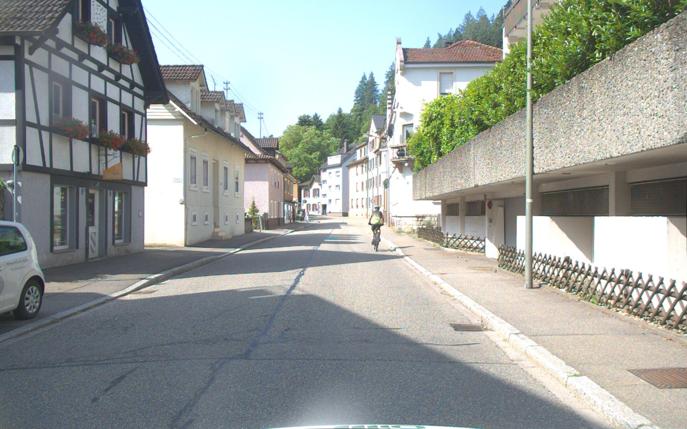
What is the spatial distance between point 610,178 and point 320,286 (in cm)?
612

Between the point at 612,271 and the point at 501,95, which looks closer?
the point at 612,271

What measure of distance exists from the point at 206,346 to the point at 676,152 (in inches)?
255

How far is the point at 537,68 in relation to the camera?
34.5ft

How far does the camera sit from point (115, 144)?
55.7ft

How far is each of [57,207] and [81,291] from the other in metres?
5.02

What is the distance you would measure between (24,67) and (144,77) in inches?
286

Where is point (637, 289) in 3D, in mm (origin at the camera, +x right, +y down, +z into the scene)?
(3871, 1002, 7765)

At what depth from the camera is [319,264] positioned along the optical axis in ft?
54.9

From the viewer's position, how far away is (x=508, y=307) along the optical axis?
888 cm

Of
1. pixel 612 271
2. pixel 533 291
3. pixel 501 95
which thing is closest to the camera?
pixel 612 271

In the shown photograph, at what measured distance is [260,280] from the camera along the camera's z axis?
13.1m

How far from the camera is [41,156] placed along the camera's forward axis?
1410 cm

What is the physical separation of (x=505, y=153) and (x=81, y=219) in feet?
38.0

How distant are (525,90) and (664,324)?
555 centimetres

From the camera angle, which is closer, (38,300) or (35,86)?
(38,300)

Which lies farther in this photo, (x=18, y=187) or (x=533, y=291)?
(x=18, y=187)

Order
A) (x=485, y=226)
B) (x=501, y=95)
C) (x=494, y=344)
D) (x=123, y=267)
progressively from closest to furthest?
(x=494, y=344)
(x=501, y=95)
(x=123, y=267)
(x=485, y=226)

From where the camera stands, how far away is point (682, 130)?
20.4 ft

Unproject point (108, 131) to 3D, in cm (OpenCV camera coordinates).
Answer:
(-745, -237, 1791)

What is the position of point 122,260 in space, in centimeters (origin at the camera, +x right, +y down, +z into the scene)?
(-693, 143, 1767)

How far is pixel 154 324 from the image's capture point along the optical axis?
819cm

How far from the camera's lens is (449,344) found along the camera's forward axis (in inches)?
268
